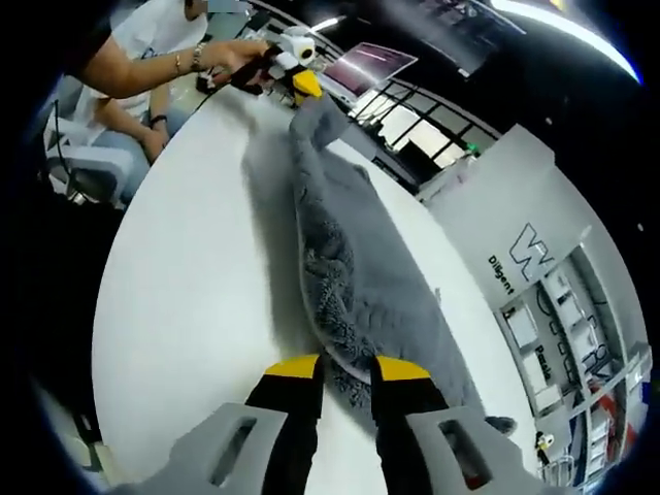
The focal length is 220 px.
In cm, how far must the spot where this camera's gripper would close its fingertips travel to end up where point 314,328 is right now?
3.3

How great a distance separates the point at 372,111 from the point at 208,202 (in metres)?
6.120

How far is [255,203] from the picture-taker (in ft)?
0.601

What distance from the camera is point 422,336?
0.722 feet

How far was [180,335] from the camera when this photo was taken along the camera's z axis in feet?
0.266

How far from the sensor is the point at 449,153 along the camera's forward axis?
3341 millimetres

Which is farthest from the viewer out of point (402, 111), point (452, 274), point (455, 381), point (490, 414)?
point (402, 111)

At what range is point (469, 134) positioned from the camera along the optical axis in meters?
3.044

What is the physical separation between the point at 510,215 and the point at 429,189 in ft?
3.704

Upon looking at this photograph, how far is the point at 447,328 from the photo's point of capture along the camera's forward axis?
293mm

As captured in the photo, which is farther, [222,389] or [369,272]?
[369,272]

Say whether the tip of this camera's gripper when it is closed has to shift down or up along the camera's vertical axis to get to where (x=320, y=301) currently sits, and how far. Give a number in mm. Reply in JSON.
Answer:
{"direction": "up", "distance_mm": 26}

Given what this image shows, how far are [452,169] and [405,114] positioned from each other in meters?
2.826

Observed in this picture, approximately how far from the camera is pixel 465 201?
2446mm

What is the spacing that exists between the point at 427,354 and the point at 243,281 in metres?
0.193

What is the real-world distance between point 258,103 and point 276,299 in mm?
491

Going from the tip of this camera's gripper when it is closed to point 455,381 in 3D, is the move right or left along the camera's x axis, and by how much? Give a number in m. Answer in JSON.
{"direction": "right", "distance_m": 0.129}

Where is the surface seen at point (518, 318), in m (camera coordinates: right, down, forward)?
(1.756, 0.613, 1.596)

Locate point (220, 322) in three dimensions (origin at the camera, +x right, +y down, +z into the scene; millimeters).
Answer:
(-67, 36, 102)

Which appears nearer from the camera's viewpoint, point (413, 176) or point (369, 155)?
point (369, 155)

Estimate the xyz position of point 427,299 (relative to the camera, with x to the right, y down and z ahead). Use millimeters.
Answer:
(124, 62, 298)

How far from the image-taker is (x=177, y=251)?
4.14 inches

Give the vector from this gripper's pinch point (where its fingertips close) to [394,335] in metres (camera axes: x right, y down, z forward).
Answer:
(0.035, 0.016, 0.057)

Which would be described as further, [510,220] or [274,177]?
[510,220]

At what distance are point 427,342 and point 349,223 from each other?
17.2cm

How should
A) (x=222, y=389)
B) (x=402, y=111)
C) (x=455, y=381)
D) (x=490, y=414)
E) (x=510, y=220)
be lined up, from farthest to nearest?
(x=402, y=111)
(x=510, y=220)
(x=490, y=414)
(x=455, y=381)
(x=222, y=389)

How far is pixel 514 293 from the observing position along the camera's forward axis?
1950 mm
